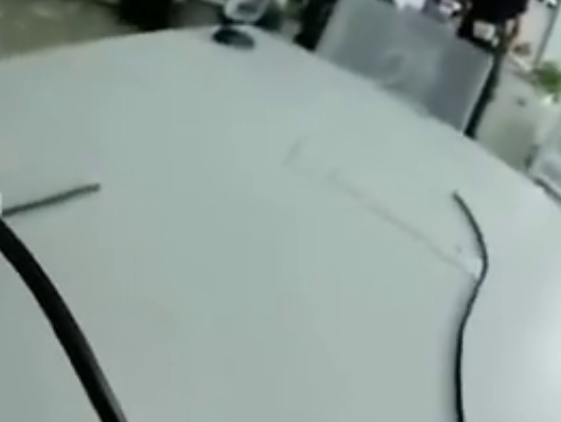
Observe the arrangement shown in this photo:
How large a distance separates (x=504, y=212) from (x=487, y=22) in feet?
8.800

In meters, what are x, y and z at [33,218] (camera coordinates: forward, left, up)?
(0.348, 0.212, -0.006)

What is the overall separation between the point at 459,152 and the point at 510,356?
0.588 meters

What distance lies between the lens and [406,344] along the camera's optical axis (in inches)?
15.77

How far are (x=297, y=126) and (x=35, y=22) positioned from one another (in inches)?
123.08

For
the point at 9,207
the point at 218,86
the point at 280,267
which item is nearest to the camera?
the point at 9,207

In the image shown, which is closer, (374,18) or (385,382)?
(385,382)

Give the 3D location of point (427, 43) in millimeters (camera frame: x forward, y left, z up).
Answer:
(1097, -411, 427)

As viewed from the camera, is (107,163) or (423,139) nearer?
(107,163)

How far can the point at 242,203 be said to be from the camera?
481 millimetres

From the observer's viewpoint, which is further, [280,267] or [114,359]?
[280,267]

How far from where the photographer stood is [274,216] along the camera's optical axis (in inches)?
18.98

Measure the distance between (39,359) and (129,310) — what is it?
8.0cm

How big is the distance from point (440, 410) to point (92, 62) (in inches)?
27.07

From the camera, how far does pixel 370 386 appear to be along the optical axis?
0.344m

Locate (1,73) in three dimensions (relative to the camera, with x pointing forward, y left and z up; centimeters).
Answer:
(54.5, 39.3, 21.0)

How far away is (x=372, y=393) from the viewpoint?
33.9cm

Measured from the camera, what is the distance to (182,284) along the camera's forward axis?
0.356 metres

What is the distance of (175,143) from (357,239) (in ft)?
0.795

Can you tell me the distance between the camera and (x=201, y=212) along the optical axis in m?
0.442

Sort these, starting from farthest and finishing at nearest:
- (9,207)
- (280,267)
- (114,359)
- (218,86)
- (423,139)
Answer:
(423,139) > (218,86) > (280,267) > (9,207) > (114,359)

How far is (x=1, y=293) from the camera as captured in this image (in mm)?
276

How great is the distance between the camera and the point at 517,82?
309.4cm
